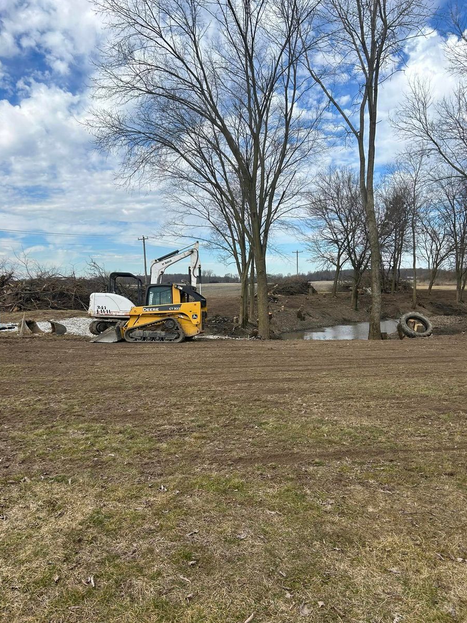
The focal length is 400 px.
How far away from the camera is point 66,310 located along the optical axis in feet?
76.8

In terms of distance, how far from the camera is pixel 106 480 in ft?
11.8

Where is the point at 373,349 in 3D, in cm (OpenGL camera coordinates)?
(386, -105, -1102)

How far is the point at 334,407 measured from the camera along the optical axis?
18.8 ft

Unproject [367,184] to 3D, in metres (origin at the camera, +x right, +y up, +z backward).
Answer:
(4.99, 4.72, -14.87)

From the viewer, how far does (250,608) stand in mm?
2184

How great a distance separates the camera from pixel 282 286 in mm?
37942

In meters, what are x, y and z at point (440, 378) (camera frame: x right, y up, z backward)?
(3.85, -1.24, -7.42)

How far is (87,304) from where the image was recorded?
25.8m

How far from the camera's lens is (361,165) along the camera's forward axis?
15038mm

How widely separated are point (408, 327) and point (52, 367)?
485 inches

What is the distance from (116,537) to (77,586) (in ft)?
1.53

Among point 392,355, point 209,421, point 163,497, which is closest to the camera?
point 163,497

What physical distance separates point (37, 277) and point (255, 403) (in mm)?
23467

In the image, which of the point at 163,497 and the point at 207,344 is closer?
the point at 163,497

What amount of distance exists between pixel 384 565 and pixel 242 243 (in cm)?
2026

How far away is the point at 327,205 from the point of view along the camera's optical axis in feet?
97.6

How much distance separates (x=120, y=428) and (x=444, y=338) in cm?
1164

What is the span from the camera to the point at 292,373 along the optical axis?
26.8ft

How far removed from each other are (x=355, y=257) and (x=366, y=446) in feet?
101

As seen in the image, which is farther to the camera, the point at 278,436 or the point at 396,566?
the point at 278,436

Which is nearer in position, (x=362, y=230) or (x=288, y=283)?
(x=362, y=230)

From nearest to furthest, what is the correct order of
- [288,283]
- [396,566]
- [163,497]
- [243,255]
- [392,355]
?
[396,566] → [163,497] → [392,355] → [243,255] → [288,283]
